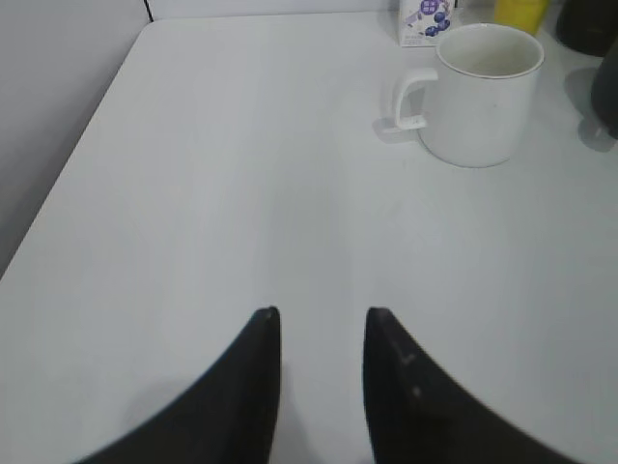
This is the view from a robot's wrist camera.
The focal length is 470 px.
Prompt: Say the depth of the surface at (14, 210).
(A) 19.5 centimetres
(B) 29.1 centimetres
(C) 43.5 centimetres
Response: C

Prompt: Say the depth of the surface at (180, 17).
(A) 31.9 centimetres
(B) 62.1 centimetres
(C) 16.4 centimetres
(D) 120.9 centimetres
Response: B

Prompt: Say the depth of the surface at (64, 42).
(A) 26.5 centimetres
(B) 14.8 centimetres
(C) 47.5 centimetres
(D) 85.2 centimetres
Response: C

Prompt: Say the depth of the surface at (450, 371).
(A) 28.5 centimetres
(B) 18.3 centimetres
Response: A

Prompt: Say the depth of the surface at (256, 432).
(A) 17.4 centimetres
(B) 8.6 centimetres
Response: B

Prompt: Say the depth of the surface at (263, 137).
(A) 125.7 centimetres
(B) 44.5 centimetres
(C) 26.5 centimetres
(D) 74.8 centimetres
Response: B

